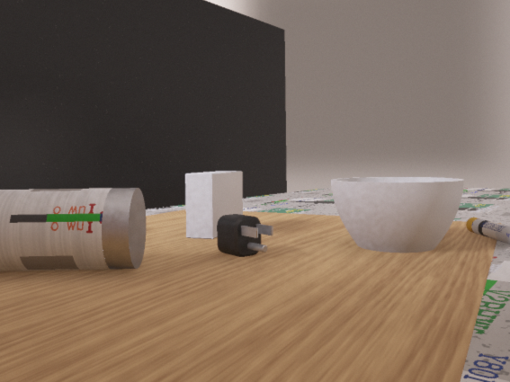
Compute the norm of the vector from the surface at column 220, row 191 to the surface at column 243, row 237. 10 centimetres
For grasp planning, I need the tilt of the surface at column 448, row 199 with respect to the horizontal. 79 deg
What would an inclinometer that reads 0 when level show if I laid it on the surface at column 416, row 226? 65 deg
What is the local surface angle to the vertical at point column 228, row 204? 0 deg
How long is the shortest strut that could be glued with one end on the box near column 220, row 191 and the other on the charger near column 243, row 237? 5 centimetres
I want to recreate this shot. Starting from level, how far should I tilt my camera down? 4 deg
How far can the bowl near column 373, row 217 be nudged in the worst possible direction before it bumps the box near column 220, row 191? 10 centimetres
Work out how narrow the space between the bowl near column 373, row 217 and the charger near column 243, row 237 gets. 6 centimetres
